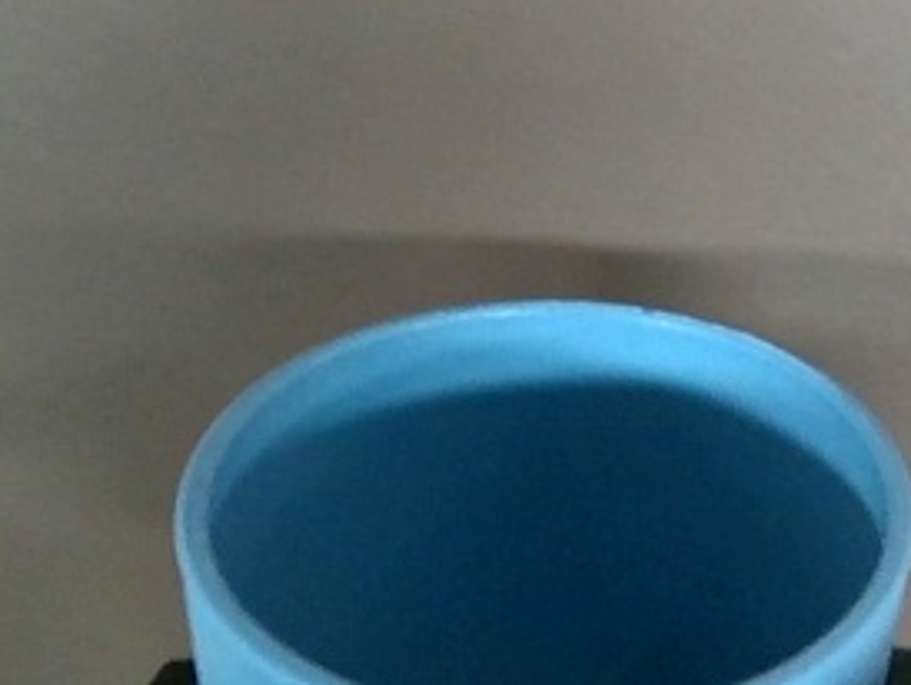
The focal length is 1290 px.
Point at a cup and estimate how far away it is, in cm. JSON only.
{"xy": [543, 570], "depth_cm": 17.9}
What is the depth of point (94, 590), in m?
0.224
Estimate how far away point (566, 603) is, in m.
0.182
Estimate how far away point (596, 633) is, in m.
0.183
